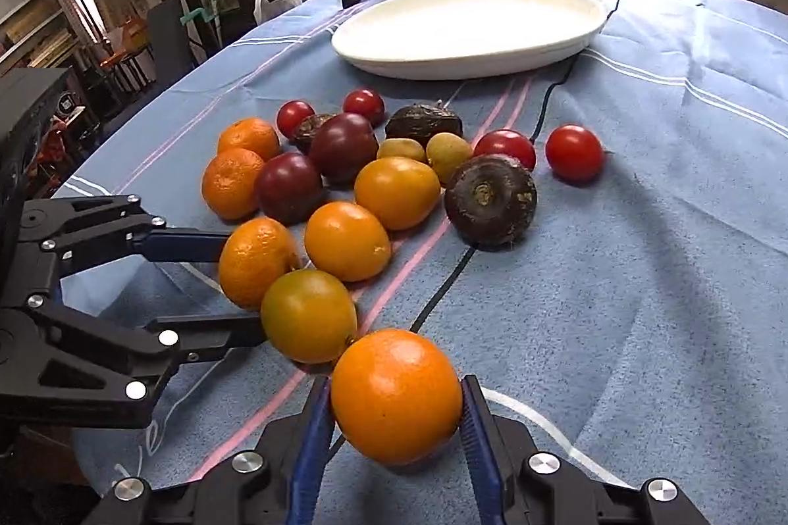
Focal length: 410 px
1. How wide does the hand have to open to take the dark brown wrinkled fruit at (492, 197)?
4.2 cm.
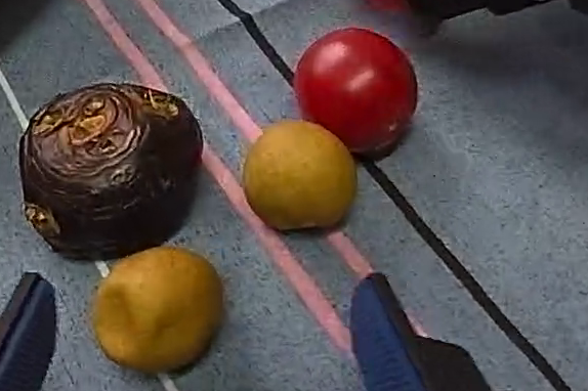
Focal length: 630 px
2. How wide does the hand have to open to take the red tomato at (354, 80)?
3.1 cm.
